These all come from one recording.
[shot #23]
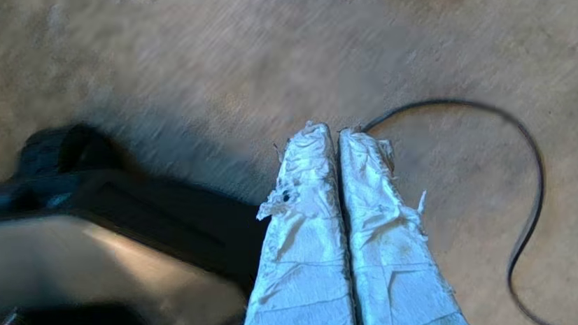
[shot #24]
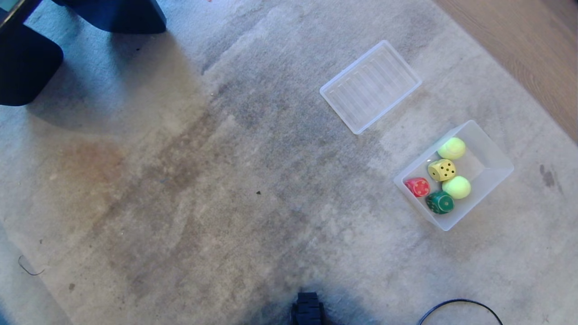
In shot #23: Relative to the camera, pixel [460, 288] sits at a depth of 27.2 inches.
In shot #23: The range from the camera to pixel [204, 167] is 24.3 inches.
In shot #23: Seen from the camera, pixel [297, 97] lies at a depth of 22.0 inches.
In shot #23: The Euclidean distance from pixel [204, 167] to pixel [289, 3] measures 9.6 inches.
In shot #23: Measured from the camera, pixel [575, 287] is 26.6 inches away.
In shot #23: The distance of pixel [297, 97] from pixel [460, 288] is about 15.8 inches.
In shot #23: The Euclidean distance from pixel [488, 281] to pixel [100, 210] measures 22.6 inches.
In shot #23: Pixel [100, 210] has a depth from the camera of 14.5 inches.
